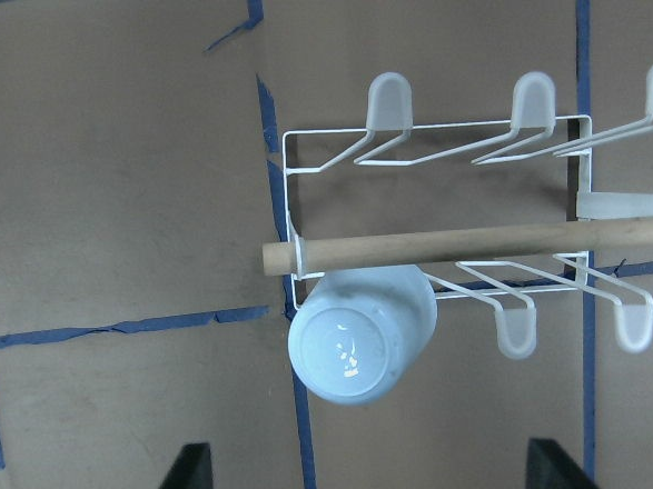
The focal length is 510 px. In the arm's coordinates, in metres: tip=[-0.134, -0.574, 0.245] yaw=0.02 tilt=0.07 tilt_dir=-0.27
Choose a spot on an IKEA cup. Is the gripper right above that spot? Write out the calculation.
IKEA cup: at (364, 322)
Going straight down, the gripper lands at: (347, 387)
Offset right in the picture: about 0.008 m
Offset up in the picture: about 0.028 m
Picture right, in the arm's axes = (cos(yaw), sin(yaw)) = (cos(0.02), sin(0.02)) = (1.000, 0.020)
Picture up, in the arm's axes = (-sin(yaw), cos(yaw)) = (-0.020, 1.000)
Move = offset right * picture right + offset up * picture up = 0.008 * (1.000, 0.020) + 0.028 * (-0.020, 1.000) = (0.007, 0.028) m
New position = tip + move = (-0.134, -0.574) + (0.007, 0.028) = (-0.127, -0.546) m
Distance to move = sqrt(0.007^2 + 0.028^2) = 0.029 m
Lined up (within 0.02 m)? 0.029 >= 0.02, so no
